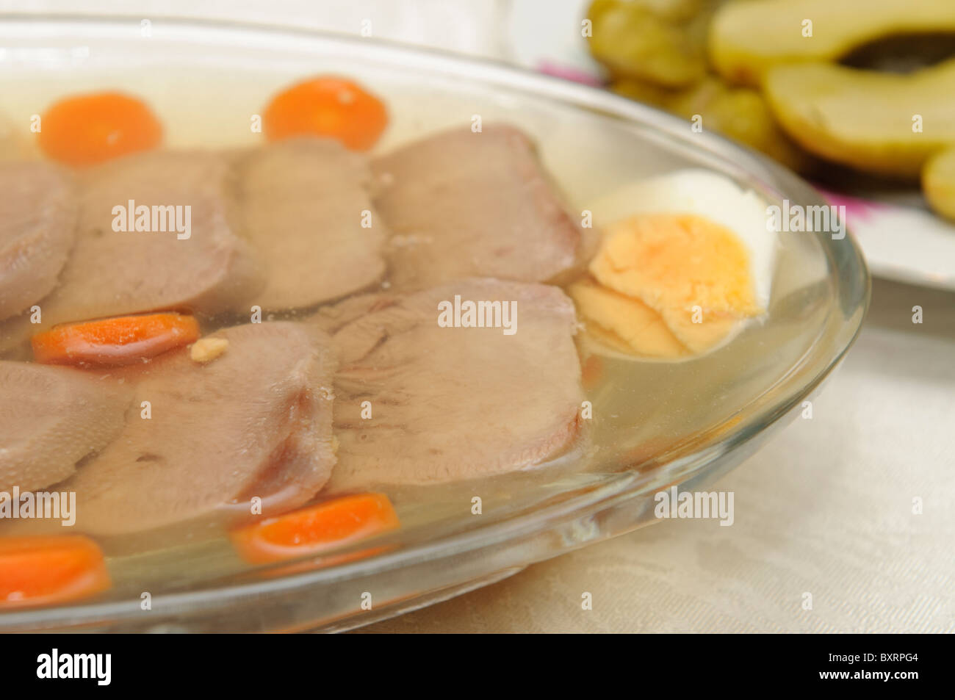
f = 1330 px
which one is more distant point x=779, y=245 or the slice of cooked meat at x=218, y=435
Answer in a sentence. Point x=779, y=245 is deeper.
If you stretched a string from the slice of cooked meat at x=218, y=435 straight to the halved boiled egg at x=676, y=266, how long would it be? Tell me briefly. 0.122 m
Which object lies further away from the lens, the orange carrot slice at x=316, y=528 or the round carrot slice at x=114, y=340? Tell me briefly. Probably the round carrot slice.
